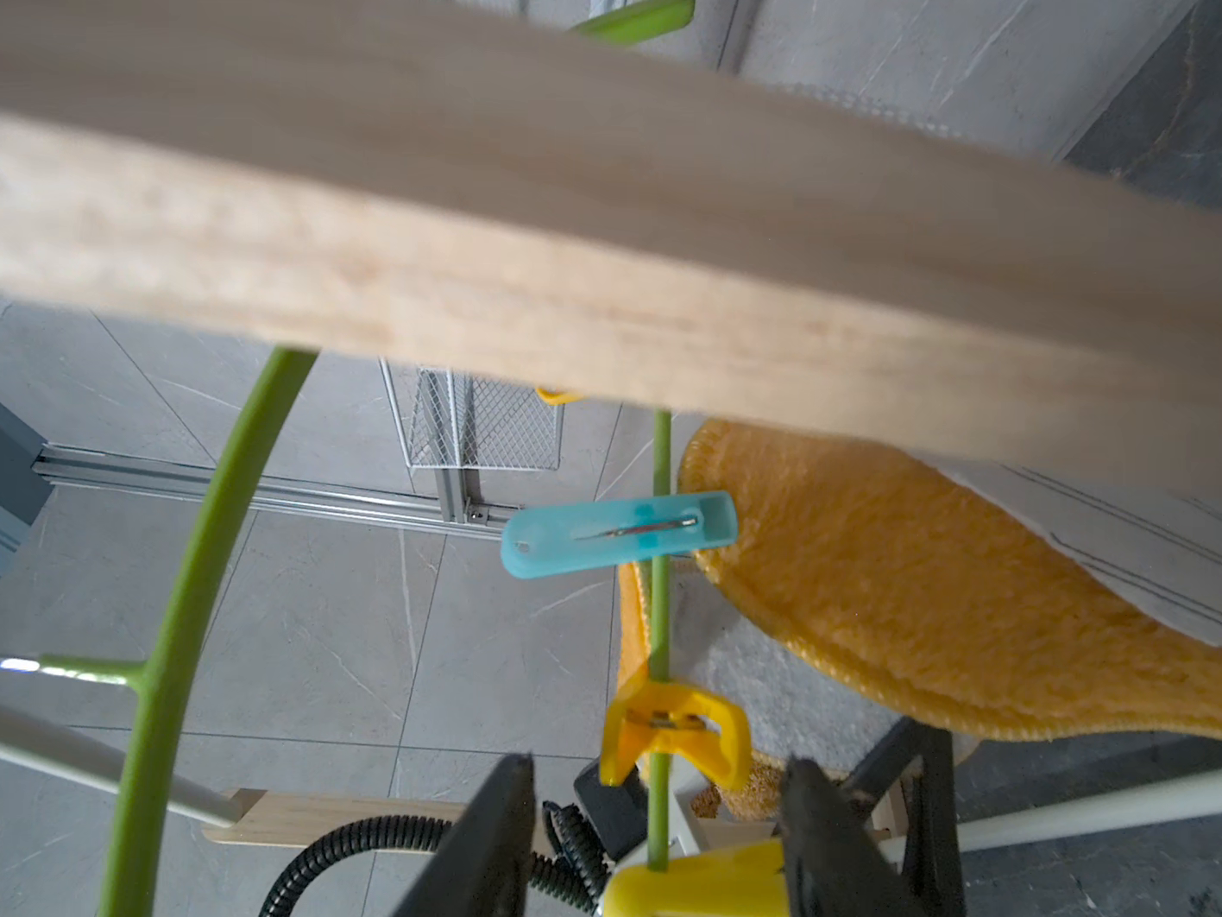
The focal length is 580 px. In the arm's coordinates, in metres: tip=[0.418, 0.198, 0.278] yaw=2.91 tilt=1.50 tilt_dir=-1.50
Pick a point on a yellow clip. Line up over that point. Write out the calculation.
Yellow clip: at (700, 910)
Where the gripper would land: right of the image
Offset right in the image ≈ -0.037 m
Offset up in the image ≈ -0.010 m
Image right, in the arm's axes = (cos(yaw), sin(yaw)) = (cos(2.91), sin(2.91)) = (-0.973, 0.230)
Image up, in the arm's axes = (-sin(yaw), cos(yaw)) = (-0.230, -0.973)
Move = offset right * image right + offset up * image up = -0.037 * (-0.973, 0.230) + (-0.010) * (-0.230, -0.973) = (0.038, 0.001) m
Target = tip + move = (0.418, 0.198) + (0.038, 0.001) = (0.456, 0.199) m
Length of the move = sqrt(0.038^2 + 0.001^2) = 0.038 m
Already lined up (within 0.02 m)? 0.038 >= 0.02, so no
